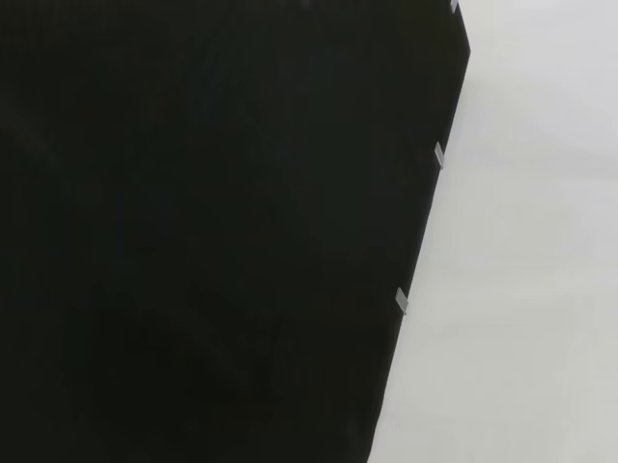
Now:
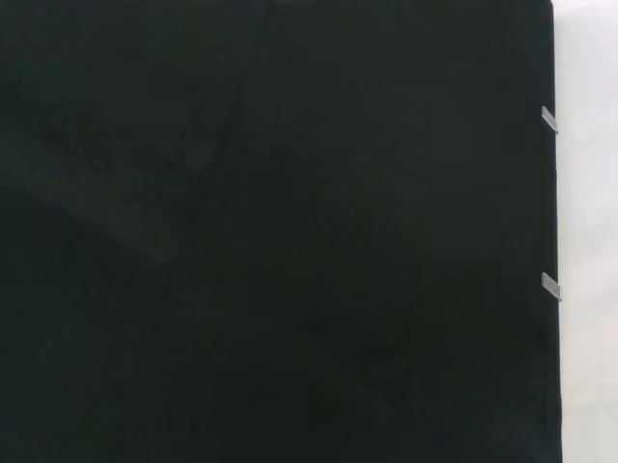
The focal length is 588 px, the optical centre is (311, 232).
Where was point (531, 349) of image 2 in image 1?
[372, 351]
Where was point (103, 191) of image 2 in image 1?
[48, 124]
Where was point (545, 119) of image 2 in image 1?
[436, 153]
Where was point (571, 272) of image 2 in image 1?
[420, 292]
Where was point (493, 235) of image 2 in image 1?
[369, 246]
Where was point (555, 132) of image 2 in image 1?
[441, 167]
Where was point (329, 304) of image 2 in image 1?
[223, 278]
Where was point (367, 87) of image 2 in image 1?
[304, 85]
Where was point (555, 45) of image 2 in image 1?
[461, 90]
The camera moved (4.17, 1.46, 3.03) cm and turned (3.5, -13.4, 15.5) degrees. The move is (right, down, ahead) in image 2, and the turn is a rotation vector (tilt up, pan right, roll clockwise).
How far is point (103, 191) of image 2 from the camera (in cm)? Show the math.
Match in image 1: (48, 124)
Lens distortion: small
Corrected for the turn = (48, 124) rotated by (-3.5, 13.4, -15.5) degrees = (187, 218)
Parallax in x = 187 - 103 = 84 px
Pixels from centre = 187 - 311 = -124 px
Depth = (focal length × move right - pixels from centre × move ahead) / parallax = (588 × 4.17 - (-124) × 3.03) / 84 = (2451.96 - (-375.72)) / 84 = 2827.68 / 84 = 33.7 cm
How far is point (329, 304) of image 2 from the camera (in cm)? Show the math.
Match in image 1: (223, 278)
Lens distortion: small
Corrected for the turn = (223, 278) rotated by (-3.5, 13.4, -15.5) degrees = (380, 317)
Parallax in x = 380 - 329 = 51 px
Pixels from centre = 380 - 311 = 69 px
Depth = (focal length × move right - pixels from centre × move ahead) / parallax = (588 × 4.17 - 69 × 3.03) / 51 = (2451.96 - 209.07) / 51 = 2242.89 / 51 = 44.0 cm
